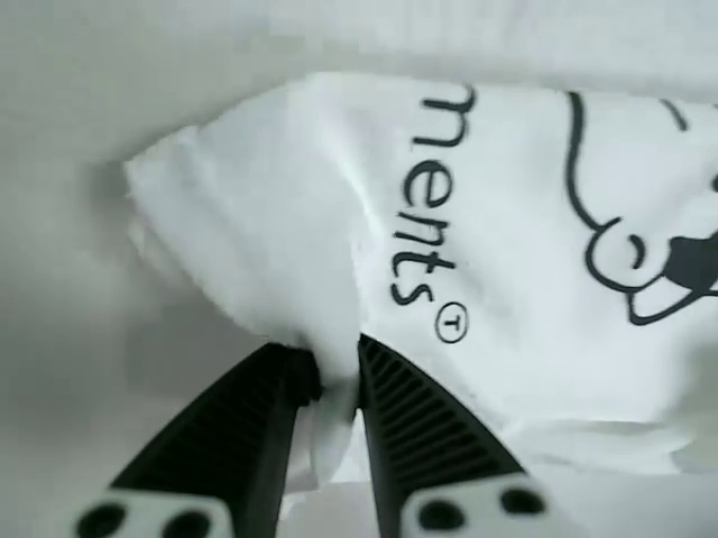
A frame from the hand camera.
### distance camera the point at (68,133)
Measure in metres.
0.131 m

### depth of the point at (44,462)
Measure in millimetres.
191 mm

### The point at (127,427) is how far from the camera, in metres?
0.184 m

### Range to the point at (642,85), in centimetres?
13.4 cm

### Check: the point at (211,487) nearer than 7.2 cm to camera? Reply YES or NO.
NO

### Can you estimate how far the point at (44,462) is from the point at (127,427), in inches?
1.5 in

